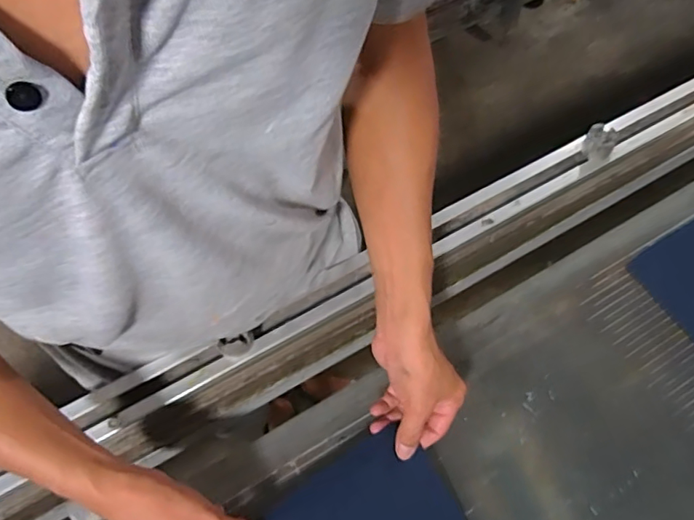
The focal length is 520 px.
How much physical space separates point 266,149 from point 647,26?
1950mm

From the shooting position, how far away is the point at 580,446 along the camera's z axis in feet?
1.681

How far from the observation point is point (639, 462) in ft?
1.621

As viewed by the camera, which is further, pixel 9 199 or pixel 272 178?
pixel 272 178

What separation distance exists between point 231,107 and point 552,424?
45.0 centimetres

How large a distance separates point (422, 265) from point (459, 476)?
0.761 feet

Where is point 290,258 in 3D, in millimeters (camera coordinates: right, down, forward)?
(-45, 1, 460)

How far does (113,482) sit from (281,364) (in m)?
0.217

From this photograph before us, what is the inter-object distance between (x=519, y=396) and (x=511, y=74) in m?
1.583

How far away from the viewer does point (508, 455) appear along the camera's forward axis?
1.696ft

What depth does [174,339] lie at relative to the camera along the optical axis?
456 mm

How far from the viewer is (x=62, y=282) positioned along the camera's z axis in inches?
12.70

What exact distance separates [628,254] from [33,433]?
2.068 feet

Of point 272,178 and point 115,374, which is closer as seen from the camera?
point 272,178

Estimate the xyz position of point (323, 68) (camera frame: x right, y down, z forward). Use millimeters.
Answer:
(-11, -104, 310)

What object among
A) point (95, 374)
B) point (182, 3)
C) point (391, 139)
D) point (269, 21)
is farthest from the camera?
point (95, 374)

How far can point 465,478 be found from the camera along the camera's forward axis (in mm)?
509

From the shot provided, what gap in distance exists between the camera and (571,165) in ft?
2.159

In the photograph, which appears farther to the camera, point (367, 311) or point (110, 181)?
point (367, 311)

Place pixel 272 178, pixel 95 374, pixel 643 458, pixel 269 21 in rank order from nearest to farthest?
pixel 269 21
pixel 272 178
pixel 643 458
pixel 95 374

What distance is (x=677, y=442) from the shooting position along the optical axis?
1.652 feet

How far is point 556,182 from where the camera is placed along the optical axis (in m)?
0.654

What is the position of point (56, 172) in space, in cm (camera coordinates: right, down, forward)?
(-12.3, -3.5, 25.0)
